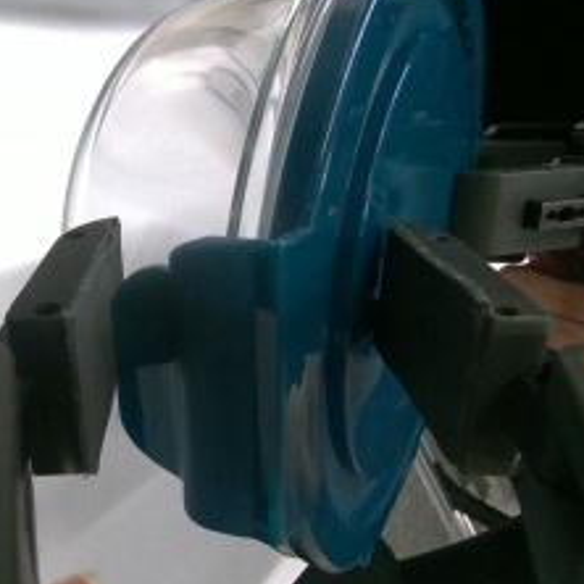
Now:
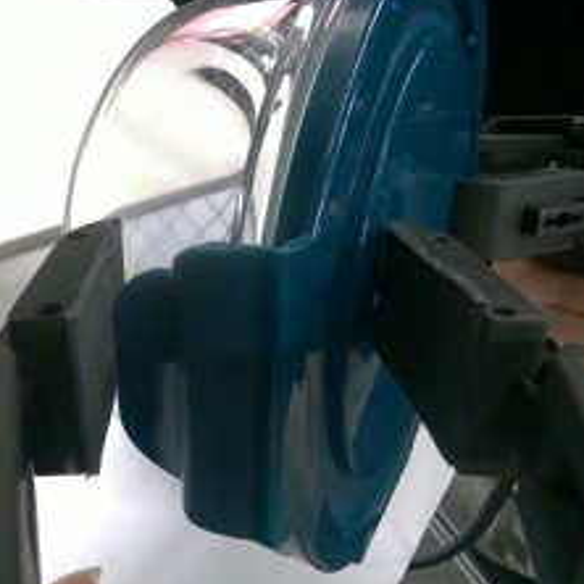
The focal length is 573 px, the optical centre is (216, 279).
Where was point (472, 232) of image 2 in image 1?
moved
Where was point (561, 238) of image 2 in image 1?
moved
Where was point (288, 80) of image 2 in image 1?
moved
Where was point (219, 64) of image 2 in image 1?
moved
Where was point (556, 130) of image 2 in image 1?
moved
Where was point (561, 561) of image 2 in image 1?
on the gripper
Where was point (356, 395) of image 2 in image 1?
moved
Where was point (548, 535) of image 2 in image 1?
on the gripper
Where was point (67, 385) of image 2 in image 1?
on the gripper
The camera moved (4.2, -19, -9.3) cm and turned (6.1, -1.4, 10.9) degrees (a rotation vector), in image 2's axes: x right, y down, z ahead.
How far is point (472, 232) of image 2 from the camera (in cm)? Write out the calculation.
In image 1: it moved, so can't triangulate
Depth by eye: about 16.6 cm
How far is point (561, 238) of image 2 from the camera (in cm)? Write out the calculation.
In image 1: it moved, so can't triangulate
Depth by eye: about 17.4 cm
